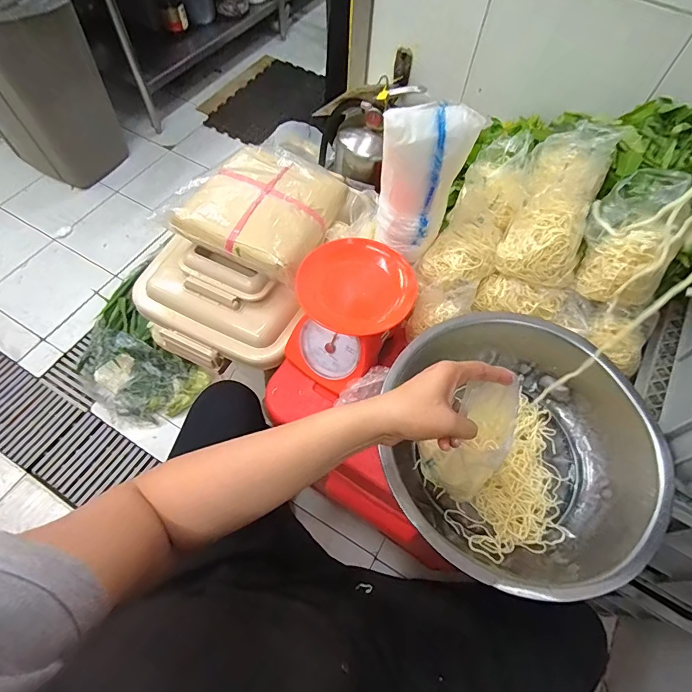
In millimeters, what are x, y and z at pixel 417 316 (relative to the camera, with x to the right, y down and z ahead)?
(112, -46, 650)

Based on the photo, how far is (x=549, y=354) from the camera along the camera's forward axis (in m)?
0.649

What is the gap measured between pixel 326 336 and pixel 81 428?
1001mm

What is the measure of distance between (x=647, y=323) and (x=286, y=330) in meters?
0.571

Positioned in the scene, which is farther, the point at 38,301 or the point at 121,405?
the point at 38,301

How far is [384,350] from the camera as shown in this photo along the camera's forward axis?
2.243 ft

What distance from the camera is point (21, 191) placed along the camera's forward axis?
171.8 centimetres

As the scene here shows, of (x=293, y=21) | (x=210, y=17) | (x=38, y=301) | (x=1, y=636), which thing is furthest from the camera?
(x=293, y=21)

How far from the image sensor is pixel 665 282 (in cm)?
64.8

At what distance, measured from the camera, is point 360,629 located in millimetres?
561

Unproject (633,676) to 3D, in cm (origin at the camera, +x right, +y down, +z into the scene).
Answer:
(61.0, 70.2, 88.4)

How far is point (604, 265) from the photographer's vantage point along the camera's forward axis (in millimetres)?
613

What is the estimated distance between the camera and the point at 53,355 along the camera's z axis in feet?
4.381

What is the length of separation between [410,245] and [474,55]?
0.431m

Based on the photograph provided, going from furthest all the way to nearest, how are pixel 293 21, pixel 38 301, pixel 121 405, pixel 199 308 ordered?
pixel 293 21 → pixel 38 301 → pixel 121 405 → pixel 199 308

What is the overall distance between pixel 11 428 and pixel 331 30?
177.4 cm

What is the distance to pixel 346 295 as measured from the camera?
572 mm

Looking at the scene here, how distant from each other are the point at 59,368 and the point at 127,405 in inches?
11.96

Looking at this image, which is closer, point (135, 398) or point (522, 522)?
point (522, 522)

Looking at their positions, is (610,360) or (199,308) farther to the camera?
(199,308)

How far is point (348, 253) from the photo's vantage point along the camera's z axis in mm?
580

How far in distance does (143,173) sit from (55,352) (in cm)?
84.8

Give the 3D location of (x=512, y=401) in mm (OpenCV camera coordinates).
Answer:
(190, 64, 476)
